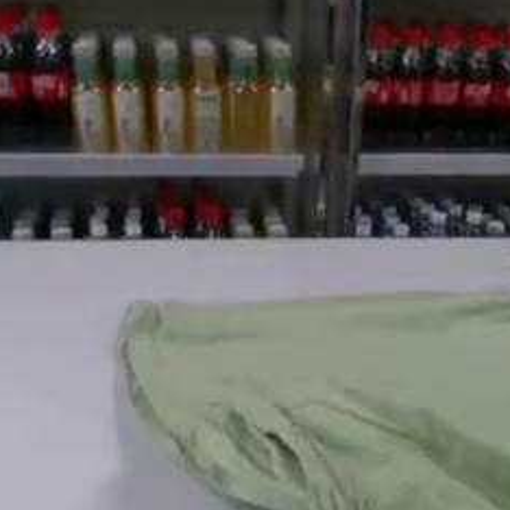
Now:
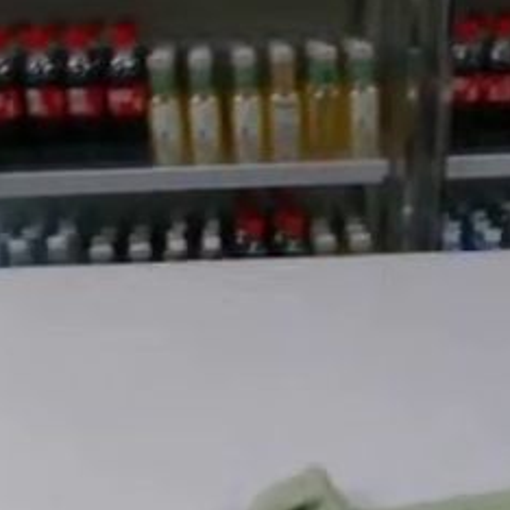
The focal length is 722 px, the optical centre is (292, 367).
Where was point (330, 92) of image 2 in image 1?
[250, 88]
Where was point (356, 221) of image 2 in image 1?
[274, 212]
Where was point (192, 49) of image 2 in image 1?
[117, 39]
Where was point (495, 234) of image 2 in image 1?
[404, 228]
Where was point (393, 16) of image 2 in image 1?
[311, 19]
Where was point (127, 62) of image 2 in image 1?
[51, 48]
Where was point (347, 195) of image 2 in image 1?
[265, 187]
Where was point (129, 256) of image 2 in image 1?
[52, 237]
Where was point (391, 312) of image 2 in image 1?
[293, 286]
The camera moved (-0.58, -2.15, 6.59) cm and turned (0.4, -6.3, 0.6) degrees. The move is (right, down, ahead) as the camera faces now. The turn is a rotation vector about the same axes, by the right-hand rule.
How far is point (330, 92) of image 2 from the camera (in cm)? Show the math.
Match in image 1: (250, 88)
Lens distortion: small
With the camera's turn undone = (250, 88) rotated by (-0.4, 6.3, -0.6) degrees = (327, 94)
Disparity in x = 327 − 330 = -3 px, too small to triangulate
Depth ≈ 132.1 cm
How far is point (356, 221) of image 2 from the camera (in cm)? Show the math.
Match in image 1: (274, 212)
Lens distortion: small
With the camera's turn undone = (274, 212) rotated by (-0.4, 6.3, -0.6) degrees = (352, 217)
Disparity in x = 352 − 356 = -4 px, too small to triangulate
Depth ≈ 150.2 cm
